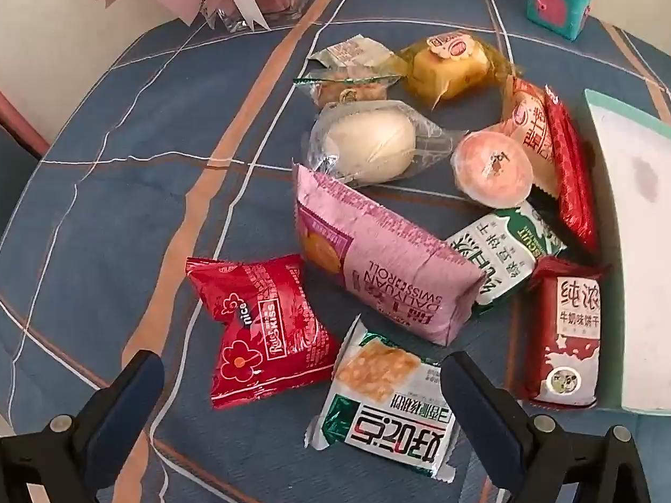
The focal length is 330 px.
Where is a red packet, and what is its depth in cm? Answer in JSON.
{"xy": [276, 346], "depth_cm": 14.4}
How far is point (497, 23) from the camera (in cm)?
24.2
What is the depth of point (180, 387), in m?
0.183
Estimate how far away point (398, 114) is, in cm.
16.8
